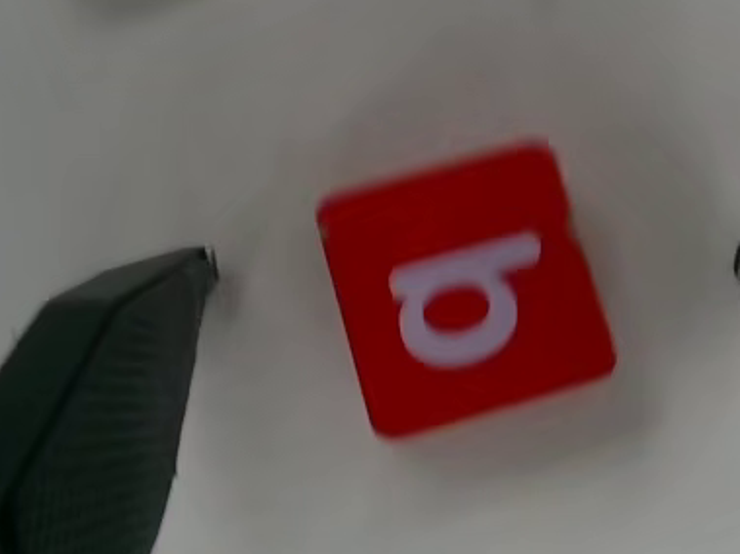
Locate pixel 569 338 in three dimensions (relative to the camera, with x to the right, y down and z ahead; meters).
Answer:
(0.024, 0.007, 0.092)

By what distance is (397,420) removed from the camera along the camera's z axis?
0.302 feet

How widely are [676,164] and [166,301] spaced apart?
6.9cm

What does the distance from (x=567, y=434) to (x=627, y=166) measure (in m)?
0.04

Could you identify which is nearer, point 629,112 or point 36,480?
point 36,480

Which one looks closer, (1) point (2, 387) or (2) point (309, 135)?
(1) point (2, 387)

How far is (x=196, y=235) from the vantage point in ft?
0.35

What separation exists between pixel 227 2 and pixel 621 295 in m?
0.07

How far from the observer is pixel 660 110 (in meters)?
0.10

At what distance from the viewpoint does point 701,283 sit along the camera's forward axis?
101 mm

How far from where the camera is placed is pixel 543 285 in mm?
92

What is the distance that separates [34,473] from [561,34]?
82mm

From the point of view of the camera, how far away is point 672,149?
0.336 feet

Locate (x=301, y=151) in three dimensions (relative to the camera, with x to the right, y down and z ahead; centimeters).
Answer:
(-0.9, -1.7, 10.5)

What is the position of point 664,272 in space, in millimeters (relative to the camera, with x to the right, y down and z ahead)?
(40, -1, 102)

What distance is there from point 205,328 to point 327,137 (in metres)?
0.03

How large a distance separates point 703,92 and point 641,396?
0.04 meters

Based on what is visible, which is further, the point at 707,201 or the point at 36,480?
the point at 707,201

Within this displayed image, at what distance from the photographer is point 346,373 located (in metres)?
0.10

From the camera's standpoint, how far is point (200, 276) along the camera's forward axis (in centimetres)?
8.9

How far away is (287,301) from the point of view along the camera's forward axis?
10.5cm
